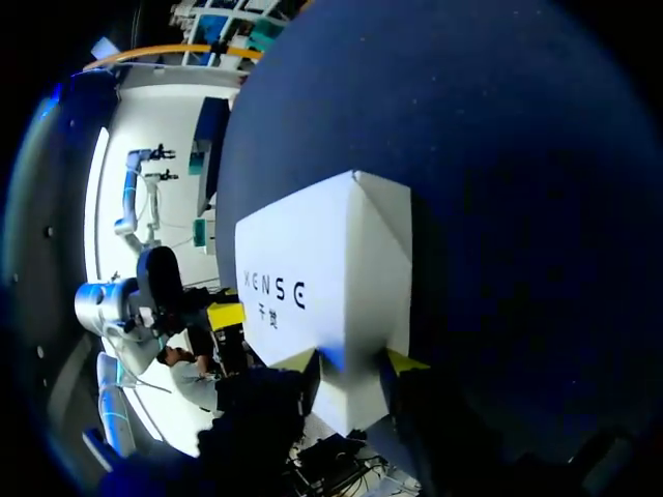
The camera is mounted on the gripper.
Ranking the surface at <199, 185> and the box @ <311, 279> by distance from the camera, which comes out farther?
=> The surface at <199, 185>.
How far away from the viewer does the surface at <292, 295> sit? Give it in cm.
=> 12.5 cm.
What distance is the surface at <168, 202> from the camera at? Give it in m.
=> 2.058 m.
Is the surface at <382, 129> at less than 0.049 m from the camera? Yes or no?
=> No.
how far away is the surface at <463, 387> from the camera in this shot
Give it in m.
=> 0.093 m.
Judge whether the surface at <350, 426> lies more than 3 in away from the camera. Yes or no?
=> Yes.
